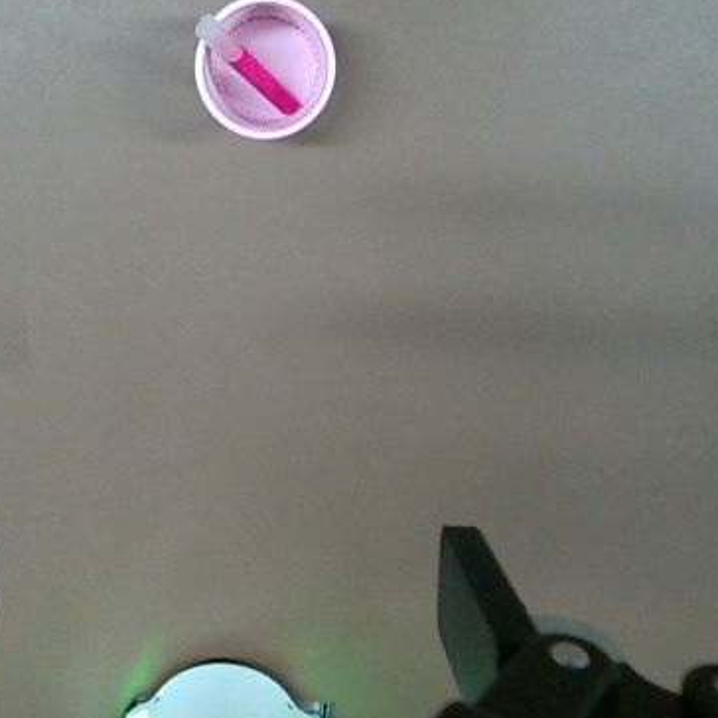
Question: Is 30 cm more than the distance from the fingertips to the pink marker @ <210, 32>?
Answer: No.

